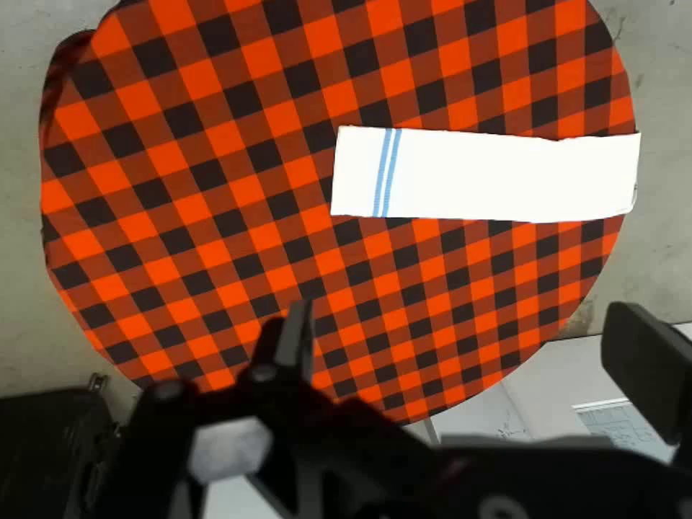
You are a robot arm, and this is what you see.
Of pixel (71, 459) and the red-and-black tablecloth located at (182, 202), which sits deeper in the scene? pixel (71, 459)
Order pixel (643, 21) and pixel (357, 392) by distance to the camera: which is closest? pixel (357, 392)
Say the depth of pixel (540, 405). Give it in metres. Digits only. 1.7
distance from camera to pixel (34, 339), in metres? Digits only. 1.7
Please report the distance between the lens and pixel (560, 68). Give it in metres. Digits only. 0.7
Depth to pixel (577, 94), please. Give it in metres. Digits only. 0.8
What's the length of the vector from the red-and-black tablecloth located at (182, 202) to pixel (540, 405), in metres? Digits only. 1.4
